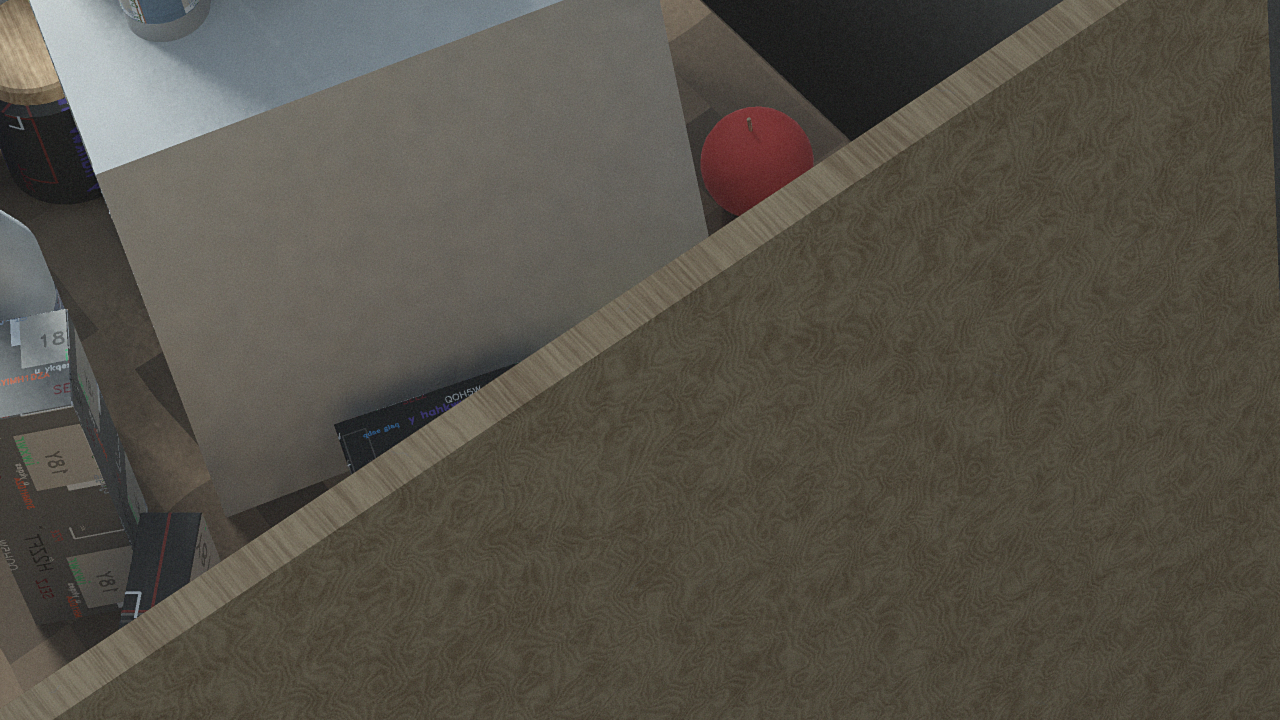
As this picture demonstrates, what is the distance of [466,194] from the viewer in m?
2.44

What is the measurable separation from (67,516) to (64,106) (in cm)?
30.8

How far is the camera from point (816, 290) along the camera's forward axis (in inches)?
79.91

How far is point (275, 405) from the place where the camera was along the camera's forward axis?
8.247 feet

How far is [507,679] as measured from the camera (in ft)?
6.82

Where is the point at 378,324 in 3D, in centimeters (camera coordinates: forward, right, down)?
(249.2, -14.7, -2.0)

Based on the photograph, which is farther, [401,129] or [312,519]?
[401,129]

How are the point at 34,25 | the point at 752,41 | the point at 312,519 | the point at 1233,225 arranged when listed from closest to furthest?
the point at 312,519 → the point at 1233,225 → the point at 34,25 → the point at 752,41

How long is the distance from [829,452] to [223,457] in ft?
1.72

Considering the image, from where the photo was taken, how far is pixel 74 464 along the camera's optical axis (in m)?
2.43

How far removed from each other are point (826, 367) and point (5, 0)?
901 millimetres

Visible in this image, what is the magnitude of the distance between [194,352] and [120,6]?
201mm

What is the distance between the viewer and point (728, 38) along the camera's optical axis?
2.74m

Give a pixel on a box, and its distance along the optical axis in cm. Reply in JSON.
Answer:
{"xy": [61, 475], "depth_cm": 243.7}

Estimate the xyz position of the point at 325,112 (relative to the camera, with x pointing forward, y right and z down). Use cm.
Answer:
(234.7, -16.7, -13.1)

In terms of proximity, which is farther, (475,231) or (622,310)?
(475,231)

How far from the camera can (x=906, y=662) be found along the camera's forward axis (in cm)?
229.7

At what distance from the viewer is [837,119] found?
3.59 meters
